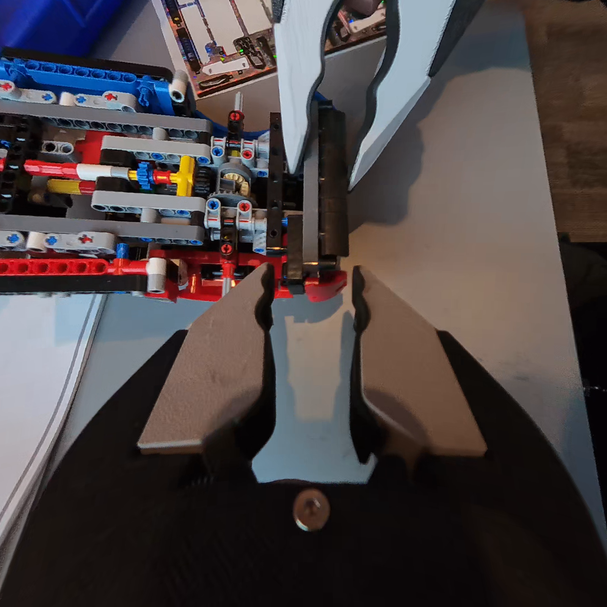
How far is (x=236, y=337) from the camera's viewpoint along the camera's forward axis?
0.091m

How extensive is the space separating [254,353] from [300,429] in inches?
4.95

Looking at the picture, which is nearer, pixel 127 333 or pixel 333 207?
pixel 333 207

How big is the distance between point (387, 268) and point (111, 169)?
171 mm

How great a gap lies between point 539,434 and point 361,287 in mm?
68

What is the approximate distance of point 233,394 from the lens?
7.5 cm

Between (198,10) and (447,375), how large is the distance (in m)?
0.356

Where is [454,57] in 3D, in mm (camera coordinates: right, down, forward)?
(126, -205, 245)

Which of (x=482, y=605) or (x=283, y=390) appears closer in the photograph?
(x=482, y=605)

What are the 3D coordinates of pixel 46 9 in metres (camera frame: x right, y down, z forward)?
(-0.174, -0.199, 0.210)

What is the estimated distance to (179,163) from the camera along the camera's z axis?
166 mm

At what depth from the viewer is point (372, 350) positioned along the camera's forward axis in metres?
0.086

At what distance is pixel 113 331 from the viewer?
21.1cm

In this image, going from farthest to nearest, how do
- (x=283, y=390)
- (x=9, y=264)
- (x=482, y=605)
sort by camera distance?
(x=283, y=390), (x=9, y=264), (x=482, y=605)

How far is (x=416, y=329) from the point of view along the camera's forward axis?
0.303ft

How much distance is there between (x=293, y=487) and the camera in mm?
53

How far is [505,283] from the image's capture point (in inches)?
8.09

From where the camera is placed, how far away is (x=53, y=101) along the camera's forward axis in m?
0.164

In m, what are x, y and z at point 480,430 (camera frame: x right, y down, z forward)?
(0.038, 0.027, 0.065)

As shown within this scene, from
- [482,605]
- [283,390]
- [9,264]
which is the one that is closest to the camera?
[482,605]

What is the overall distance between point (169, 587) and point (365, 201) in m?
0.222

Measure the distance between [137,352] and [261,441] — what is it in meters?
0.164
